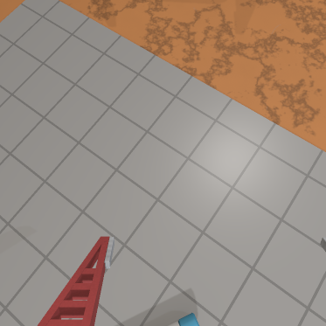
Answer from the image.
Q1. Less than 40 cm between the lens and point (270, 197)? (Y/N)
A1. Y

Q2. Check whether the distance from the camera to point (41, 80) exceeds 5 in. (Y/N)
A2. Y

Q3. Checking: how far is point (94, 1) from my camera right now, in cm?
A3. I'd say 30.2 cm.

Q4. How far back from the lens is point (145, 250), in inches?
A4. The camera is 8.5 in from point (145, 250).

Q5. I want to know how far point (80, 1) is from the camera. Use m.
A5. Point (80, 1) sits about 0.302 m away.

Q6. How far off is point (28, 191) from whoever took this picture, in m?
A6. Its depth is about 0.234 m.

